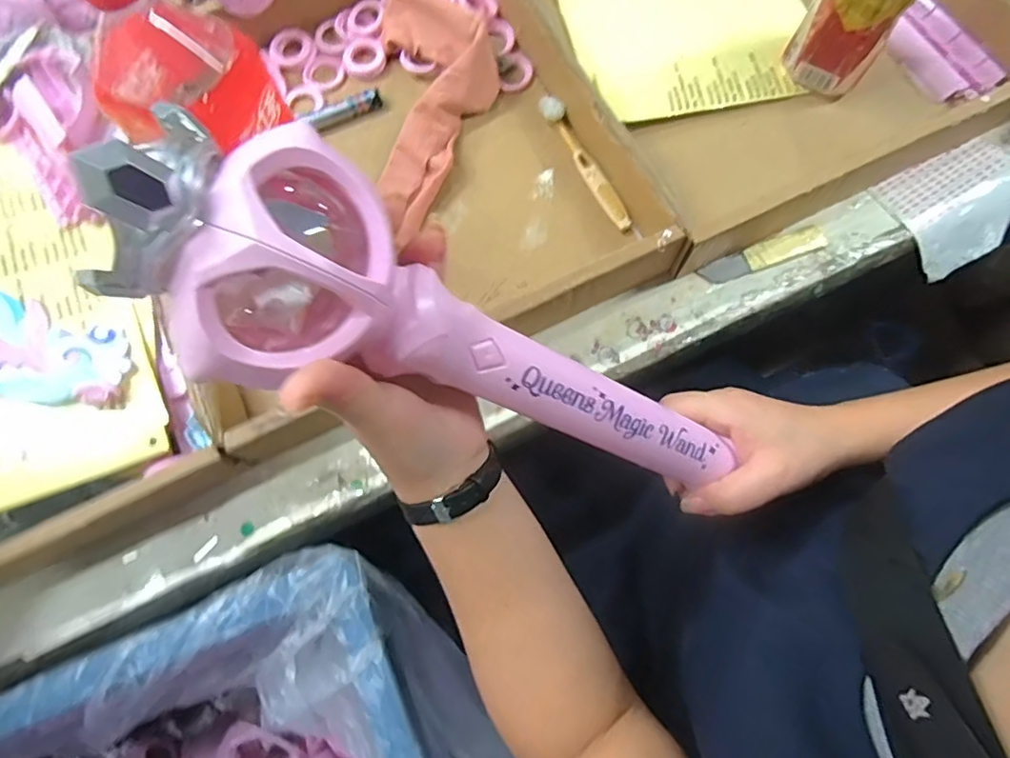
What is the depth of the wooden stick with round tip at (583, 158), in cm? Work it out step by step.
Edge pixels: (544, 96), (628, 230)
True size ≈ 13.2 cm
Size in pixels = √((628 − 544)² + (230 − 96)²) = 158 px
Focal length ≈ 580 px
Distance from the camera = focal length × true size ÷ size in pixels = 580 × 13.2 ÷ 158 = 48.5 cm
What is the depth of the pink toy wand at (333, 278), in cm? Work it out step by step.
Edge pixels: (82, 286), (688, 419)
True size ≈ 29.2 cm
Size in pixels = √((688 − 82)² + (419 − 286)²) = 620 px
Distance from the camera = focal length × true size ÷ size in pixels = 580 × 29.2 ÷ 620 = 27.3 cm
